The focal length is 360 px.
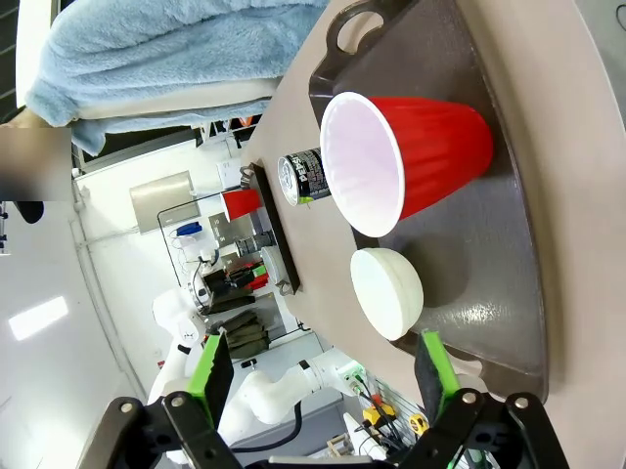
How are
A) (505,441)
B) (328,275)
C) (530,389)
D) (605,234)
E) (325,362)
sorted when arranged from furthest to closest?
(325,362) > (328,275) > (530,389) > (605,234) > (505,441)

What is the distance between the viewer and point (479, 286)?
306 millimetres

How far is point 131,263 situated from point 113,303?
0.584 meters

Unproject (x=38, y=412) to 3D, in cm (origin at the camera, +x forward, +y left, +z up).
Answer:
(207.2, 236.3, -144.5)

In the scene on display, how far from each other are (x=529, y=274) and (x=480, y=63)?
163 millimetres

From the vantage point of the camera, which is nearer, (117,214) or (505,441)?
(505,441)

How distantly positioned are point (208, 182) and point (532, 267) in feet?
14.762

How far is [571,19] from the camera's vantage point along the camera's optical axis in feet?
0.459

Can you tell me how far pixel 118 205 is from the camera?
13.349 ft

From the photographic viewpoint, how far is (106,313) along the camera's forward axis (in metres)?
3.864

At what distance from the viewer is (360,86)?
0.382 metres

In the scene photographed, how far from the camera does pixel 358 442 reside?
1284 millimetres

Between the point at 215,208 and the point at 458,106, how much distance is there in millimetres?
4395

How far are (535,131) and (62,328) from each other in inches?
155.78

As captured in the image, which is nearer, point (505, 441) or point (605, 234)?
point (505, 441)

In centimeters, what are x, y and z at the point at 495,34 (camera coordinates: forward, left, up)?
(19.8, -12.5, 14.7)

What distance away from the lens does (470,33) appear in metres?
0.218

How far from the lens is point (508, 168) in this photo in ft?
0.770

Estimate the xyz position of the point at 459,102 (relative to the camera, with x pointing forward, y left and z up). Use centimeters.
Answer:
(25.8, -11.5, 11.4)

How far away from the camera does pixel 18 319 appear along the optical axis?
2.243 metres

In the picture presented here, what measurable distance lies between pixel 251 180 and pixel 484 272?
865 millimetres

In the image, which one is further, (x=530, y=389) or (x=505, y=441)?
(x=530, y=389)

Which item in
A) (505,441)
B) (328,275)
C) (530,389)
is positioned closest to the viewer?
(505,441)
